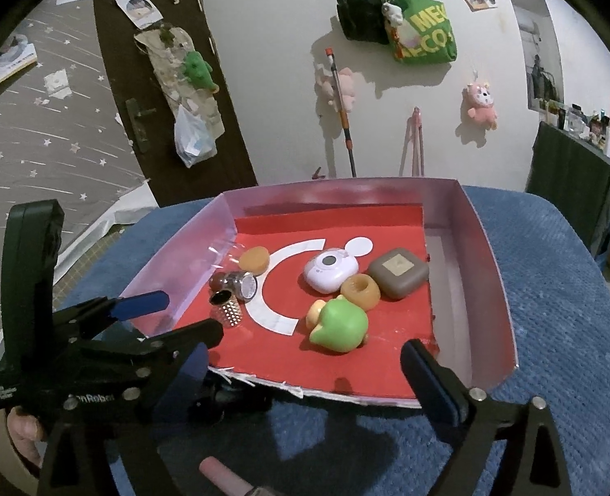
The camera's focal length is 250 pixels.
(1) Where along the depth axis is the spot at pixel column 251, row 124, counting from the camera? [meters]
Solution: Roughly 1.430 m.
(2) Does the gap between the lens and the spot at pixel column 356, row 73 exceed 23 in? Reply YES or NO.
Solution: YES.
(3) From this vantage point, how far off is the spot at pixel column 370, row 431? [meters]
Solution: About 0.128 m from the camera.
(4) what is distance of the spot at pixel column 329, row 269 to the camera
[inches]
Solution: The spot at pixel column 329, row 269 sits about 9.1 in away.
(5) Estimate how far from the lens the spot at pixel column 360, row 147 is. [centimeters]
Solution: Its depth is about 133.4 cm.
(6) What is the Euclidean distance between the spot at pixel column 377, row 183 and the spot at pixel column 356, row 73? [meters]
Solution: Estimated: 1.172 m.
